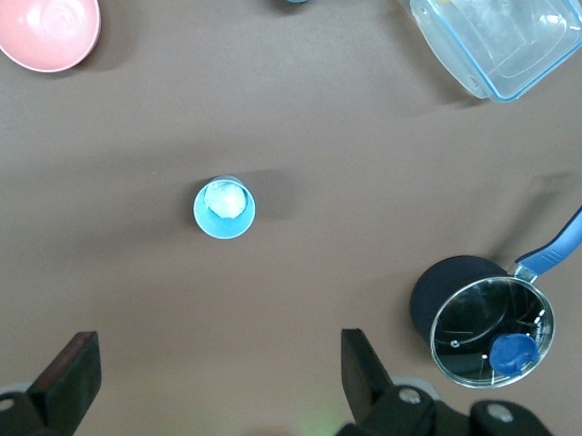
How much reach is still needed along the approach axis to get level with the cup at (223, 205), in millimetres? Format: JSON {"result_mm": 406}
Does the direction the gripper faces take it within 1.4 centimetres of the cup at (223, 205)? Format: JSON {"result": false}
